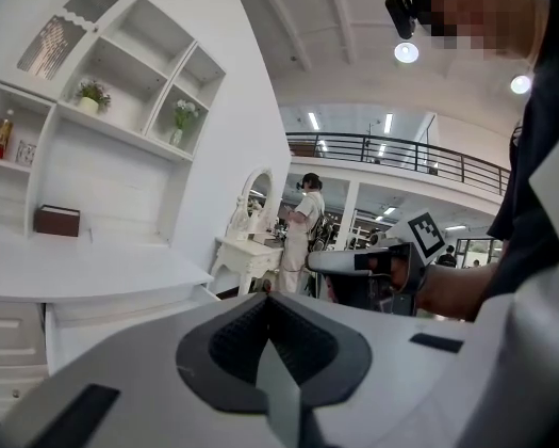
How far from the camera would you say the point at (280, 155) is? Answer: About 2.13 metres.
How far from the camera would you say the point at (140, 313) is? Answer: About 0.42 metres.
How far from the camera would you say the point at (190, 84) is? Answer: About 0.76 metres.
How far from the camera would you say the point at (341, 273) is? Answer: About 0.19 metres.
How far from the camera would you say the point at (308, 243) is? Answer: About 1.61 metres.
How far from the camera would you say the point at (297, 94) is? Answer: About 4.36 metres.
